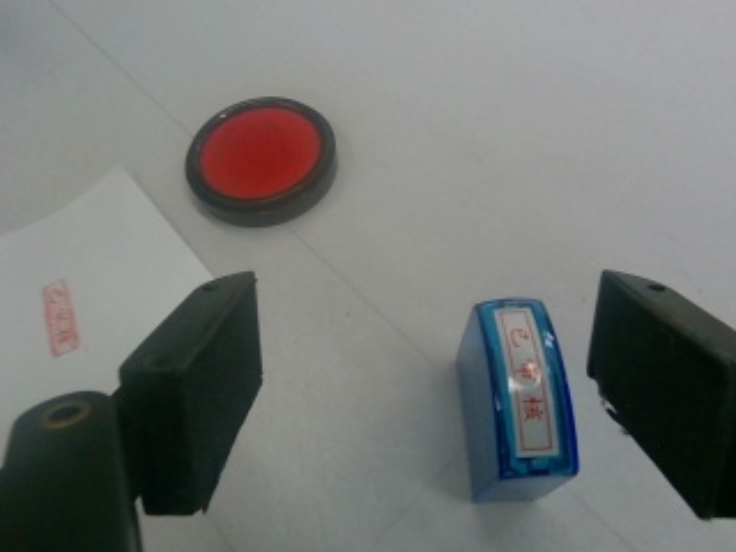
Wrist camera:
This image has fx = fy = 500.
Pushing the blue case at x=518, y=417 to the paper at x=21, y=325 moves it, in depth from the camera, farther
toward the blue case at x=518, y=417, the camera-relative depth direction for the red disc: closer
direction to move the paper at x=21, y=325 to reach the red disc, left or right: right
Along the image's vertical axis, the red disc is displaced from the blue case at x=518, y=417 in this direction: up.
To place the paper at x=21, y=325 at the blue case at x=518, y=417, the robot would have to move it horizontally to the right in the image.
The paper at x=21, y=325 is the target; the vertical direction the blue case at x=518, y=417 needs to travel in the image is up.
